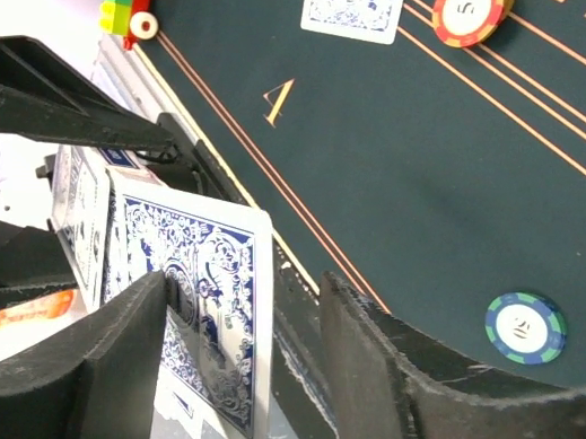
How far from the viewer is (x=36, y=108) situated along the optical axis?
0.547ft

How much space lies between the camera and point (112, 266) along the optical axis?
17.4 centimetres

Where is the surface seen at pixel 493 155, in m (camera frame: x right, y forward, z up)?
(0.113, 0.290, 0.037)

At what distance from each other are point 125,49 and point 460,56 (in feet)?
1.451

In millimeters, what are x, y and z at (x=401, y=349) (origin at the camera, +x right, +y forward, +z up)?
(19, 88, -23)

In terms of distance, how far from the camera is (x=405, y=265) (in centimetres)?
33.8

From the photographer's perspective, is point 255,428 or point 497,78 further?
point 497,78

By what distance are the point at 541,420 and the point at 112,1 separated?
22.40 inches

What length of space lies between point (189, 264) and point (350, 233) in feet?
0.820

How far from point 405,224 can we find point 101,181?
21.6 centimetres

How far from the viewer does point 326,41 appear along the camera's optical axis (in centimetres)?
36.7

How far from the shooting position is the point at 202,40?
1.569ft

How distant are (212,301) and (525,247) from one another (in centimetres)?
21.7

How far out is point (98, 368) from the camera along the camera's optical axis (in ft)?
0.243

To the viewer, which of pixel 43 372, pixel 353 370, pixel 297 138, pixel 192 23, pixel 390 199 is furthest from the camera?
pixel 192 23

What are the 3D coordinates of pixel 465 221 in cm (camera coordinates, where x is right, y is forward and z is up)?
(10.3, 30.5, -0.1)

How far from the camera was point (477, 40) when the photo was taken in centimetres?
27.2

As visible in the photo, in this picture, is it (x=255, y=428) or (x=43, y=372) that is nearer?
(x=43, y=372)

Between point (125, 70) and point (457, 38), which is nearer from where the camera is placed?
point (457, 38)

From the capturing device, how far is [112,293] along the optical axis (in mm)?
176

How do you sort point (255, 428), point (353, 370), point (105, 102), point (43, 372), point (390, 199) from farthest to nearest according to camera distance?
point (390, 199)
point (105, 102)
point (255, 428)
point (353, 370)
point (43, 372)

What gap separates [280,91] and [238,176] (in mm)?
92

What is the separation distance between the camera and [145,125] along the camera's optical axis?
0.680 feet
